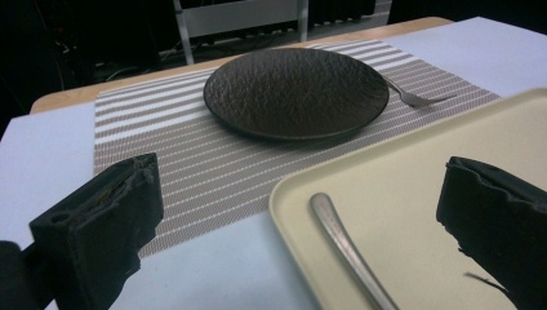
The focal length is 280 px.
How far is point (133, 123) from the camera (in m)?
0.312
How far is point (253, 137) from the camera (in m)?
0.283
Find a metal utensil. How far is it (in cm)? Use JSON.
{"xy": [321, 204], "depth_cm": 21.2}
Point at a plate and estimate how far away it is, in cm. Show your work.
Pixel: (285, 93)
Edge pixels: (204, 94), (388, 94)
Span in pixels = 388 - 204 = 184 px
Physical span ≈ 20.1 cm
Distance = focal length × physical span / span in pixels = 280 × 20.1 / 184 = 30.6 cm
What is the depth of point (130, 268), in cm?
7.2
